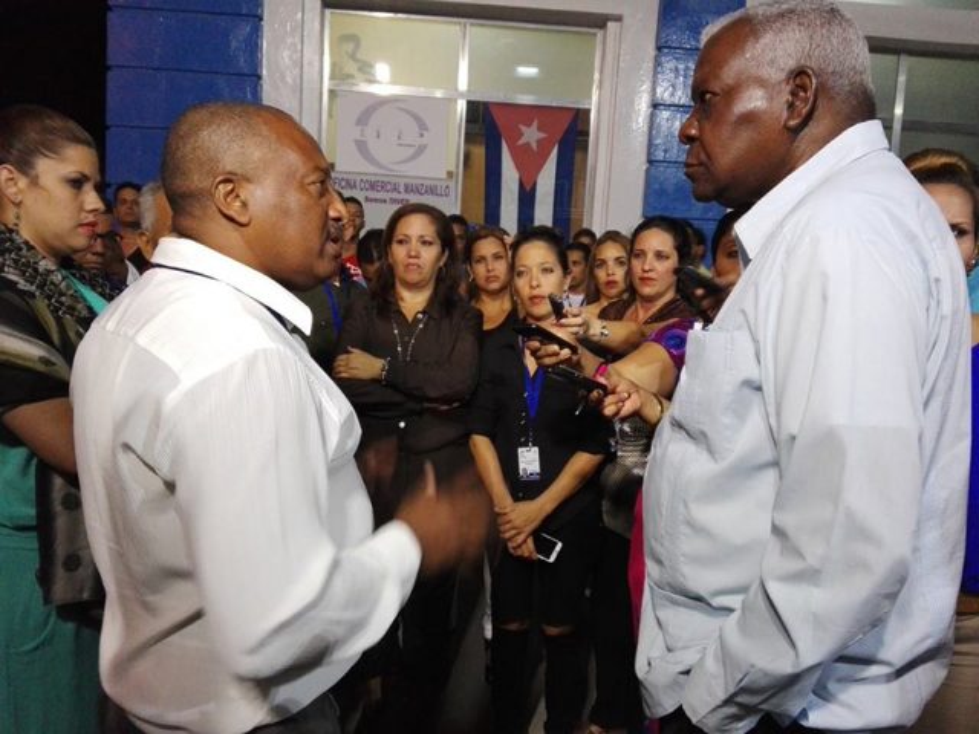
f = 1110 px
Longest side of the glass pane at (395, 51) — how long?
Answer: It's 0.57 metres long.
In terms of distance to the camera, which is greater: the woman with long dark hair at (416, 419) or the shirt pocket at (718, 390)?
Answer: Probably the woman with long dark hair.
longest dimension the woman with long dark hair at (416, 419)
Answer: My estimate is 1.34 metres.
